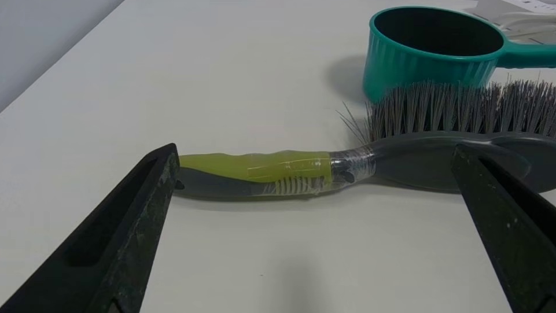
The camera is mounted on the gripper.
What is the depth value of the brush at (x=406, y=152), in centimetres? 23.0 centimetres
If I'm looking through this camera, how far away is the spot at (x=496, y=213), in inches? 3.8 inches
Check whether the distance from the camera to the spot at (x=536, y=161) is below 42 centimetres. Yep
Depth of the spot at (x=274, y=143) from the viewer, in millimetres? 305 millimetres
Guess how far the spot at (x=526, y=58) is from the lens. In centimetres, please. 27.6 centimetres
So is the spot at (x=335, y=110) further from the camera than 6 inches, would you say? Yep
